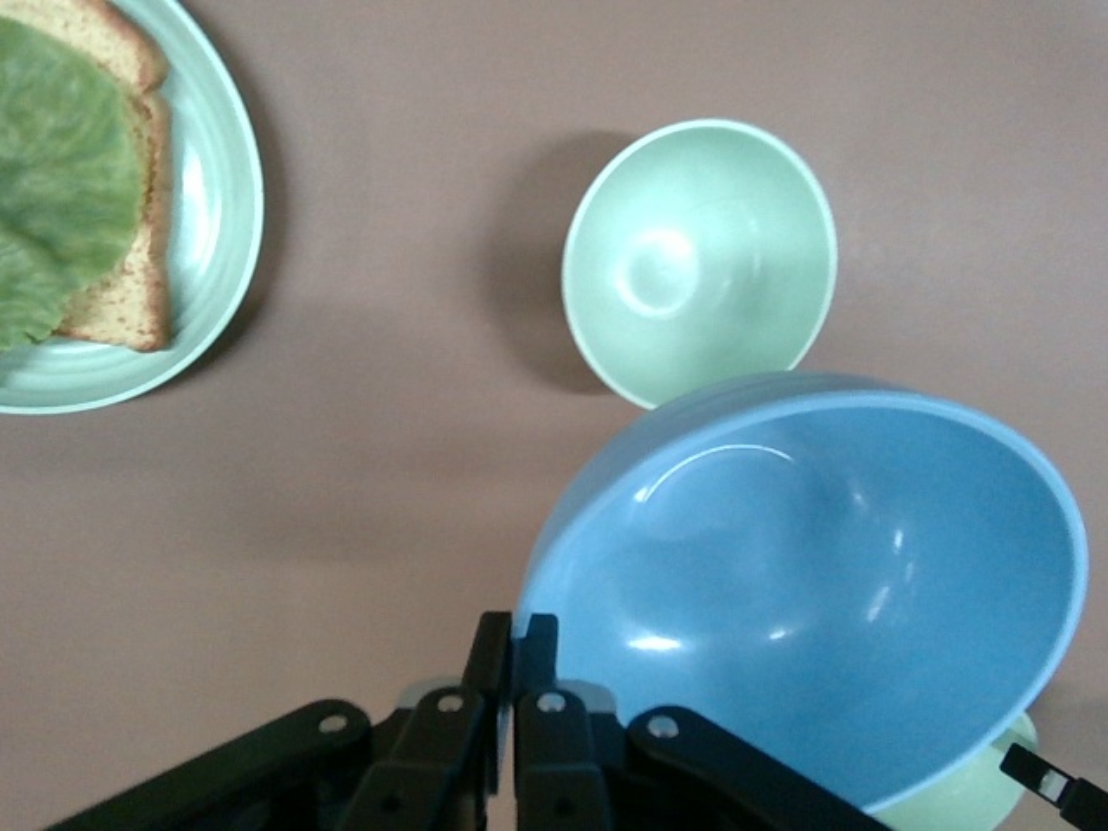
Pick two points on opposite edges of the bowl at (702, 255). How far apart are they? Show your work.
Actual size: about 13.4 cm
Edges: (563, 294), (831, 218)
Size in pixels = sqrt((831 - 563)^2 + (294 - 218)^2) = 279 px
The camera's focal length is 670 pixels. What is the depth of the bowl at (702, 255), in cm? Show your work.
Depth = focal length * actual size / size in pixels = 670 * 13.4 / 279 = 32.2 cm
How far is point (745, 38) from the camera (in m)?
0.34
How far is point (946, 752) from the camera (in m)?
0.17
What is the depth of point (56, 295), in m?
0.27
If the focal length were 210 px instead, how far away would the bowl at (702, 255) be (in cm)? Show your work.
Depth = focal length * actual size / size in pixels = 210 * 13.4 / 279 = 10.1 cm
